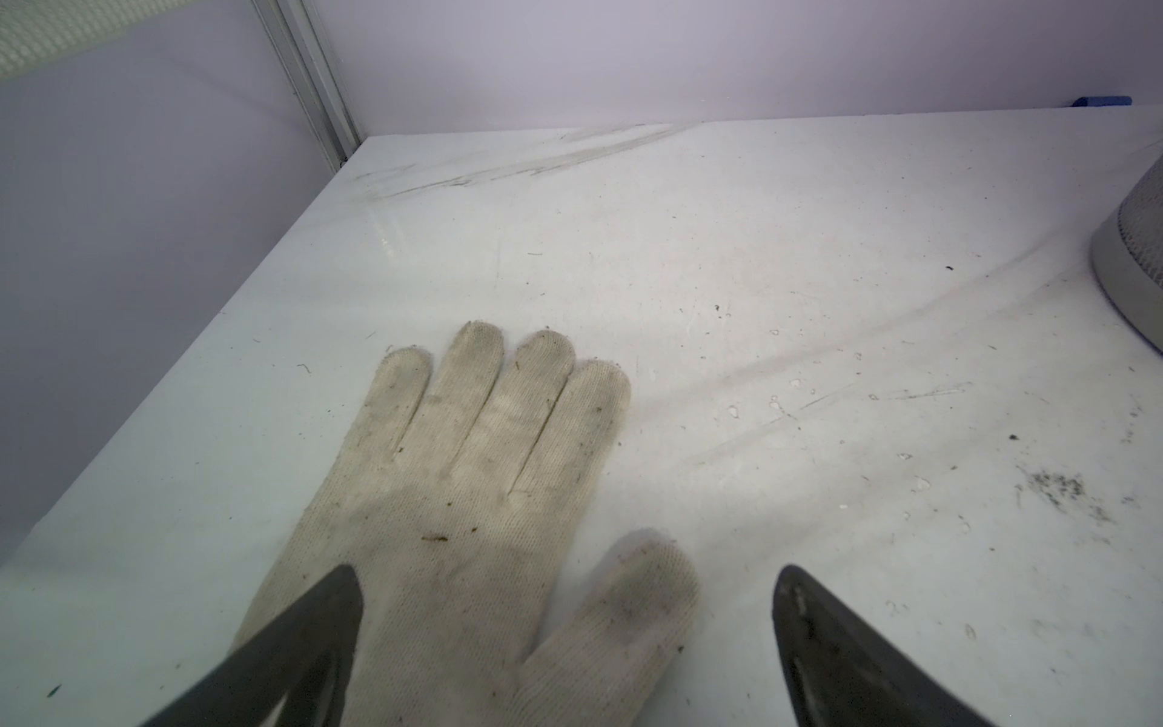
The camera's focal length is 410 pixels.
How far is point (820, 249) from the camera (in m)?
0.241
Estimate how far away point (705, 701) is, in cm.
12.1
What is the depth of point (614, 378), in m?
0.191
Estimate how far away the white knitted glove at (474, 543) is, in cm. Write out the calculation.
True size ~ 14.5 cm
Edges: (332, 466), (675, 651)
Size in pixels = sqrt((675 - 332)**2 + (651 - 466)**2) = 390 px
Depth = focal length * true size / size in pixels = 410 * 14.5 / 390 = 15.2 cm
